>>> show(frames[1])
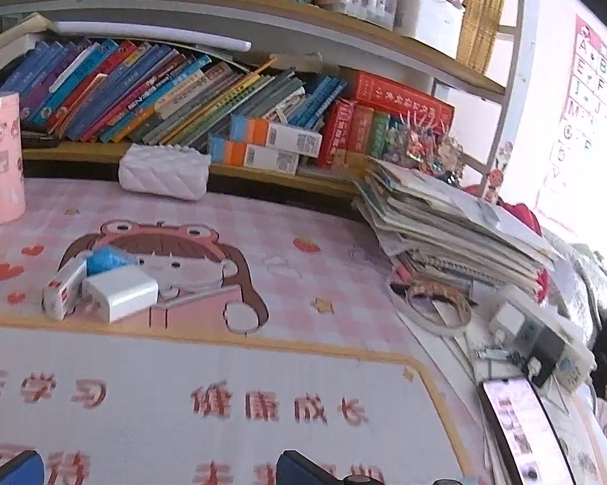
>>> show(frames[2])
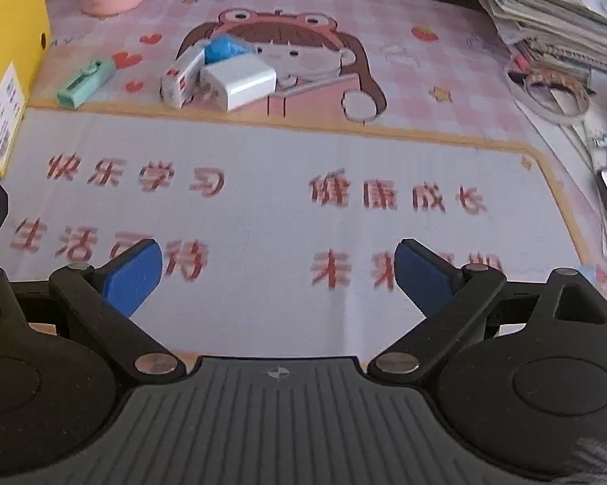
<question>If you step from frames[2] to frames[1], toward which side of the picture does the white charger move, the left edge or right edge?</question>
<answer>left edge</answer>
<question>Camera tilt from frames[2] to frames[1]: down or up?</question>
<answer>up</answer>
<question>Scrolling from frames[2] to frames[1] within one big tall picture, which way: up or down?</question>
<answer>up</answer>
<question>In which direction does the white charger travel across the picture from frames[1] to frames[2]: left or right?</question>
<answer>right</answer>
